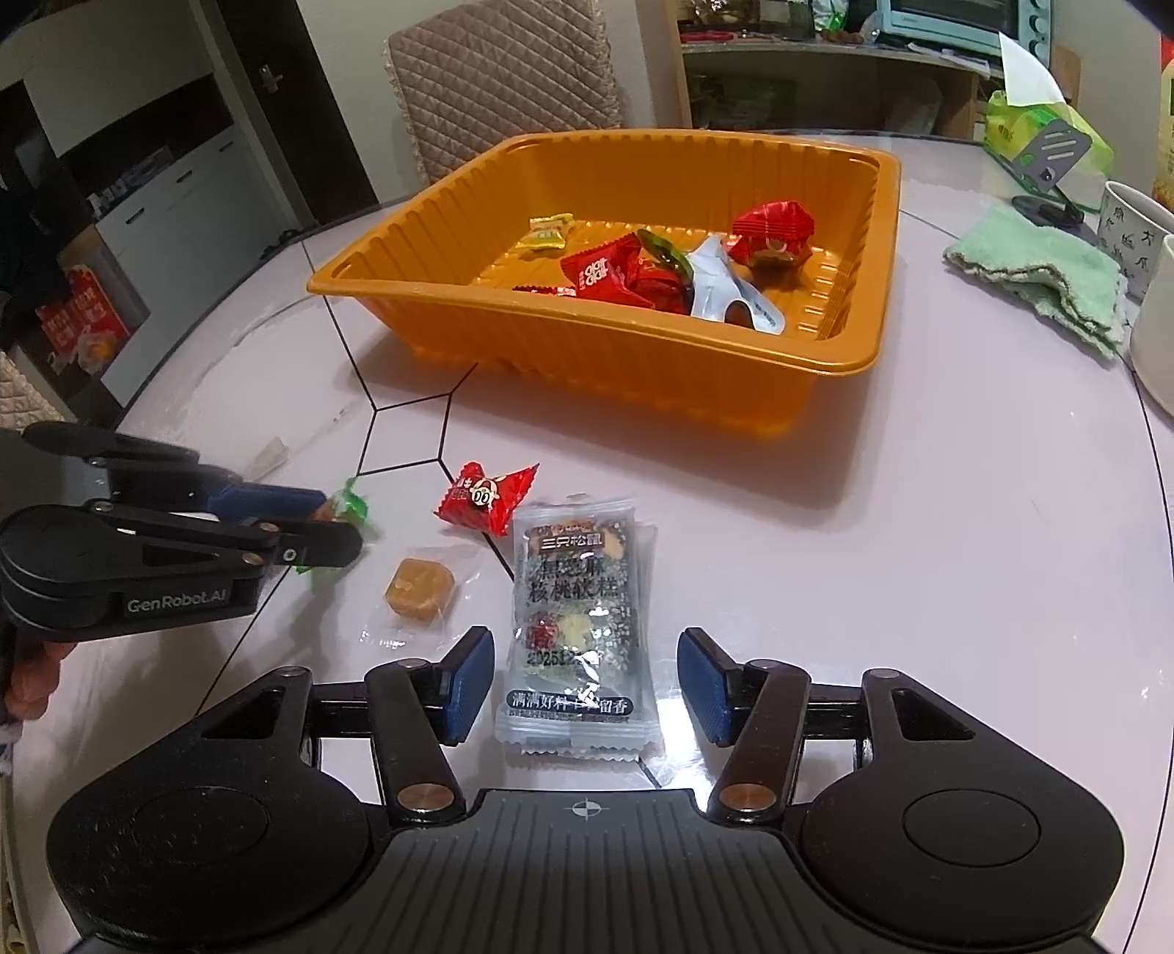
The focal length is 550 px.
- Hey, how wide's the dark snack pack at pixel (579,613)? Tell me briefly.
- Measured across, the dark snack pack at pixel (579,613) comes to 40mm.
- For this image, determine the depth of the dark snack pack at pixel (579,613). Tell me briefly.
- The dark snack pack at pixel (579,613) is at a depth of 161mm.
